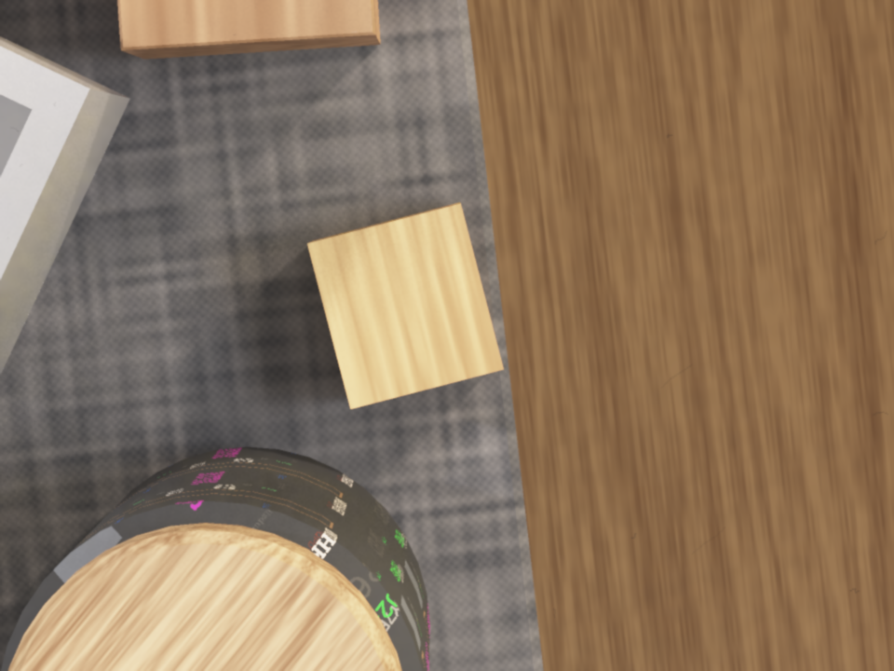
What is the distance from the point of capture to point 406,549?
64.0 centimetres

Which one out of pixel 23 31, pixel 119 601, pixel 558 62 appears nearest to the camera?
pixel 119 601

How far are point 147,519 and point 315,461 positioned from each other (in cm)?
10.9

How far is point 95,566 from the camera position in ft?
1.732

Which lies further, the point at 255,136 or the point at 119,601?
the point at 255,136

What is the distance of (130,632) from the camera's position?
52.7 centimetres

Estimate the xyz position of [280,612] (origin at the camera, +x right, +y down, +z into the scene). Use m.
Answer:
(-0.027, 0.046, 0.527)

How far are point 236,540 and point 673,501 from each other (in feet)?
3.497

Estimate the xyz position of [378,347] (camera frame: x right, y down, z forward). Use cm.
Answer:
(-1.4, 0.2, 63.1)

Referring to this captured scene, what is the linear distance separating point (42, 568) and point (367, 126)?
114 mm

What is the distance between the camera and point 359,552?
1.830 feet

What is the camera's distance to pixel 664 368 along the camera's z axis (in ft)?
5.179

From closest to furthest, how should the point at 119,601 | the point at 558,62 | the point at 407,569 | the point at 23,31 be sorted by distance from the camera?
the point at 119,601
the point at 407,569
the point at 23,31
the point at 558,62

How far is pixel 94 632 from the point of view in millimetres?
527

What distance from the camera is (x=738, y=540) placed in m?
1.583

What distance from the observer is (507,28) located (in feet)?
5.151

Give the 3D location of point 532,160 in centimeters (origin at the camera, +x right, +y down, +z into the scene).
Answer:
(4.2, -8.6, 157.3)

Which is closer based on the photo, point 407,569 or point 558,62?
point 407,569

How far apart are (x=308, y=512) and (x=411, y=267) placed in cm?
8.1

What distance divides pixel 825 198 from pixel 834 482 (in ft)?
0.460

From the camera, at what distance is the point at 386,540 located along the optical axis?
61.1cm

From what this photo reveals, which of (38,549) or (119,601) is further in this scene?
(38,549)
